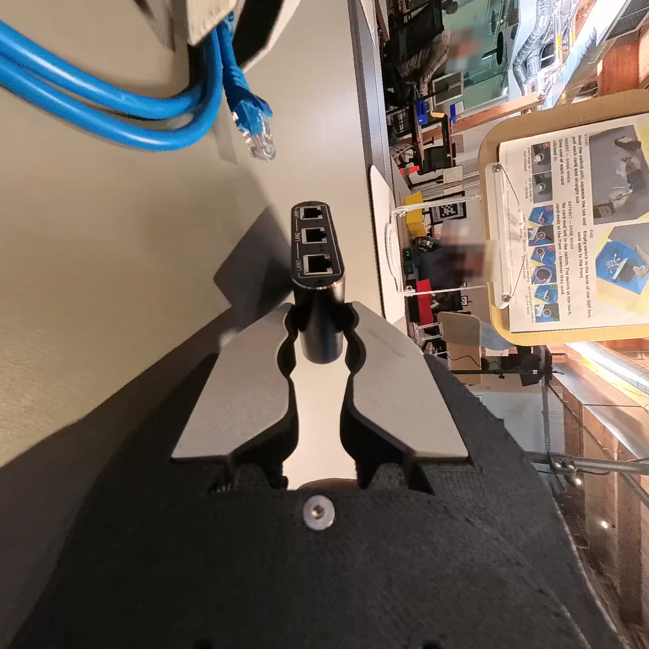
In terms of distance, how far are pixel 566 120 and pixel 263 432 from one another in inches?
22.72

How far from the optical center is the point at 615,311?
0.39 meters

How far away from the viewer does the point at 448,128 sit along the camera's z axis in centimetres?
449.8

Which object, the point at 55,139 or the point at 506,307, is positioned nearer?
the point at 55,139

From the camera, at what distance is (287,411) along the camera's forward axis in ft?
0.24

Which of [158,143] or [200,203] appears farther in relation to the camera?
[200,203]

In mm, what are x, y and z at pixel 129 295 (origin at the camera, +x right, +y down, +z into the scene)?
(-63, -9, 88)

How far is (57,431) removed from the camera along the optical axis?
0.07m

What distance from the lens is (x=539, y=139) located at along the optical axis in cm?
39.0

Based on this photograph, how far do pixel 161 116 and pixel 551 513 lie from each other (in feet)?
0.52

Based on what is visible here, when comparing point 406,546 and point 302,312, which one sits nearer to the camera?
point 406,546

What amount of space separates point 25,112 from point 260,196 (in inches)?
3.71

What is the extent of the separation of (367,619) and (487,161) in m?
0.53

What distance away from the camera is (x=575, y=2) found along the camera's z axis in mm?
4012

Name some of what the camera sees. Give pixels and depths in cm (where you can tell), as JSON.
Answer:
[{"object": "switch", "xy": [317, 245], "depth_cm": 12.3}, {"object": "clear stand", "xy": [446, 291]}, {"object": "instruction sheet", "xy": [562, 217], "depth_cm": 39.3}]

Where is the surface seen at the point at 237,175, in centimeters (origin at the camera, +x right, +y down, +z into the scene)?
(-4.4, -7.5, 13.7)

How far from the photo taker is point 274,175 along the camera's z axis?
0.545ft

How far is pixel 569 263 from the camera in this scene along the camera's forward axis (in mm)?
395
